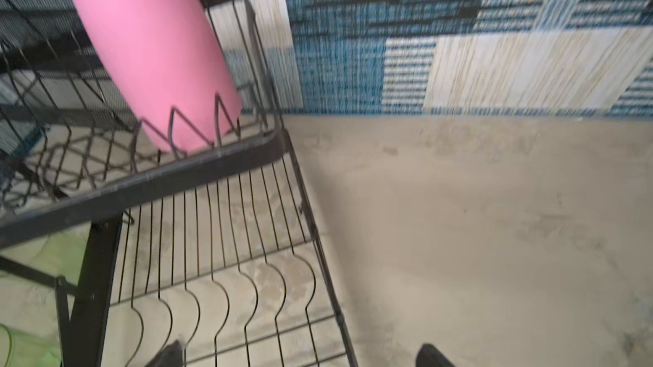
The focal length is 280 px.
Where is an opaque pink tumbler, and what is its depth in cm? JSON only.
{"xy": [140, 9], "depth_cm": 15.4}
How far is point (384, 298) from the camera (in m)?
0.333
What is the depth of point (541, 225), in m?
0.345
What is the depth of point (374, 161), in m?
0.437
